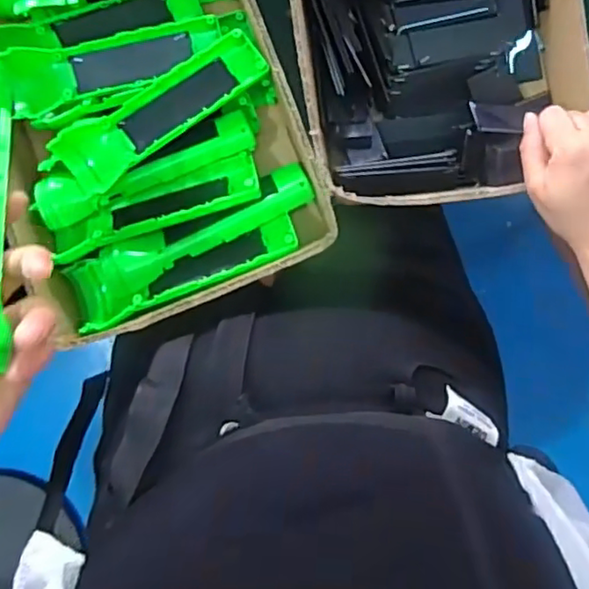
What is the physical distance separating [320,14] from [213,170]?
0.489 feet

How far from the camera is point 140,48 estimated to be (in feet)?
1.528

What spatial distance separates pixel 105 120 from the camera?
44.5 cm

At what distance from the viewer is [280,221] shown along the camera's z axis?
1.555ft

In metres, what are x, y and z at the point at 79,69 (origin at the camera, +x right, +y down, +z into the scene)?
(-0.165, -0.180, 0.463)

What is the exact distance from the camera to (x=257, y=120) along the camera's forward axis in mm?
485

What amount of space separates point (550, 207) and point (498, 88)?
11.6 centimetres

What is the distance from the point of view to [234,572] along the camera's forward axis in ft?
0.991

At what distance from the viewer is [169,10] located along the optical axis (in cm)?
47.8

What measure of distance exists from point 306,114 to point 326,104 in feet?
0.125

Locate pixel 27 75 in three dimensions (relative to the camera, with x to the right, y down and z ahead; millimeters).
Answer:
(-203, -174, 464)

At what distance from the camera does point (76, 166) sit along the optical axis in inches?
17.98

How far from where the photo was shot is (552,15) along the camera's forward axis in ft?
1.463

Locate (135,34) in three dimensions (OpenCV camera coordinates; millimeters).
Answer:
(-124, -208, 456)

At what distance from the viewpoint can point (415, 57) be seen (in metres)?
0.458

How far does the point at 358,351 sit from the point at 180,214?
0.540ft

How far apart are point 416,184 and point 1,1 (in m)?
0.369
